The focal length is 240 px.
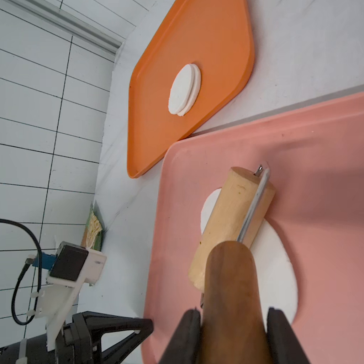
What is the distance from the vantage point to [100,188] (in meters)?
0.600

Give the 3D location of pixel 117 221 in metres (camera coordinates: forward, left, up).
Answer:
(0.480, 0.111, -0.068)

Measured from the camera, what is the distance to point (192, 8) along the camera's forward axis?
1.110 ft

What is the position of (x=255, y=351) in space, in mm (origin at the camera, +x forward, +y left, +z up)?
(62, -20, -44)

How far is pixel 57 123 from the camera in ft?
2.277

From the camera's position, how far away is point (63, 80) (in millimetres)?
701

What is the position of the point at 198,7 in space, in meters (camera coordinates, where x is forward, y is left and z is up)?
(0.322, -0.025, 0.213)

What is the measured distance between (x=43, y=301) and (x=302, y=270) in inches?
9.62

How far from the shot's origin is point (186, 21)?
34.8cm

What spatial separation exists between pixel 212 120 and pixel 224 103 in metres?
0.028

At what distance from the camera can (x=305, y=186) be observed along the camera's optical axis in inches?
6.04

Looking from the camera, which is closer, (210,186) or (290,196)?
(290,196)

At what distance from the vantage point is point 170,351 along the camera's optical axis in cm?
6.3

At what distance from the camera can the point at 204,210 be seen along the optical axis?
24.7 cm

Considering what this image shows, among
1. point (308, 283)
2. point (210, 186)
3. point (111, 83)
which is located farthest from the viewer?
point (111, 83)

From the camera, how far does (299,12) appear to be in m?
0.178

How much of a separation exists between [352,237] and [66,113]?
2.369 feet

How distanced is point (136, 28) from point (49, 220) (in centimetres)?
47.2

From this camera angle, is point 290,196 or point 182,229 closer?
point 290,196

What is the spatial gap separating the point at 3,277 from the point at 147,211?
17.83 inches

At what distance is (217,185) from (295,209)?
92 mm

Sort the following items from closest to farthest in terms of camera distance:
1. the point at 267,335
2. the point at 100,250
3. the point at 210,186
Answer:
1. the point at 267,335
2. the point at 210,186
3. the point at 100,250

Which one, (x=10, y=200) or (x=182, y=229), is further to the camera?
(x=10, y=200)
